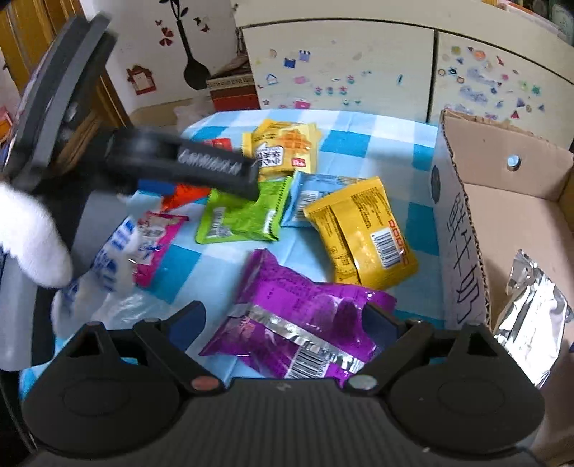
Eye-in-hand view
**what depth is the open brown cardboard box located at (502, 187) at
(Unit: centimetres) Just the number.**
21.2

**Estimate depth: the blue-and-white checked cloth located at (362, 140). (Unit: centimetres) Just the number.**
30.8

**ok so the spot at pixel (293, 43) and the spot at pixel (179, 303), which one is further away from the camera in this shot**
spot at pixel (293, 43)

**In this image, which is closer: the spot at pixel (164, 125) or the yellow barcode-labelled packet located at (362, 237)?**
yellow barcode-labelled packet located at (362, 237)

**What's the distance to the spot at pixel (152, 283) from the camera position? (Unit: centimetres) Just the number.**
22.8

